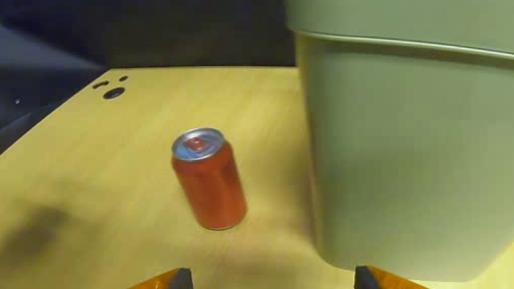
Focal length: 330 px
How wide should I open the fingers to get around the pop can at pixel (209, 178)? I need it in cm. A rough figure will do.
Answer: roughly 6 centimeters
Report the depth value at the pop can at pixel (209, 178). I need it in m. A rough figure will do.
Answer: roughly 0.30 meters
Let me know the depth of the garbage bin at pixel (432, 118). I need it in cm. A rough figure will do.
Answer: roughly 15 centimeters
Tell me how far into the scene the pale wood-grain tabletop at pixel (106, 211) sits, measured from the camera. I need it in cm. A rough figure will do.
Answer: roughly 39 centimeters
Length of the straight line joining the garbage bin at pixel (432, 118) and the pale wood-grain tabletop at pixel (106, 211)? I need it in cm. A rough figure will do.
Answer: roughly 40 centimeters
